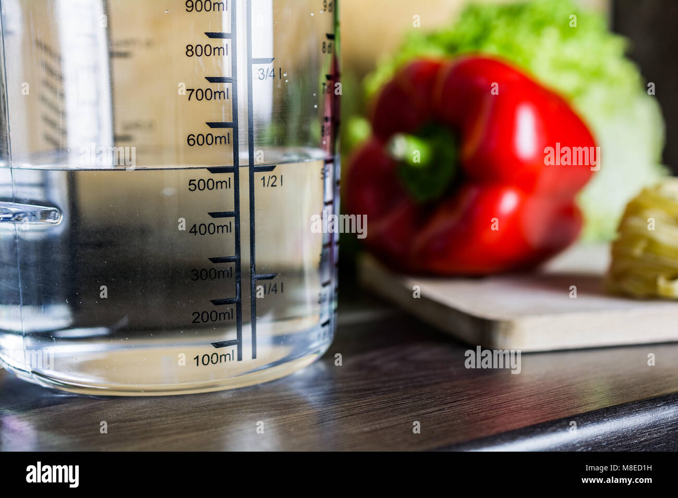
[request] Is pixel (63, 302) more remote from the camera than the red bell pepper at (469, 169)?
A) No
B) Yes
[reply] A)
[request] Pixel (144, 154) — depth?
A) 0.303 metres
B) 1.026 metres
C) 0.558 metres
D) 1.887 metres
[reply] A)
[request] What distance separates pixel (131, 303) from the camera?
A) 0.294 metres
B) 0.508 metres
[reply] A)
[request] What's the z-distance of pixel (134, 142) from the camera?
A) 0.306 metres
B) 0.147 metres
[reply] A)
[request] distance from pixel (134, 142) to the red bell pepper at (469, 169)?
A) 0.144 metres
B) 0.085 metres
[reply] A)
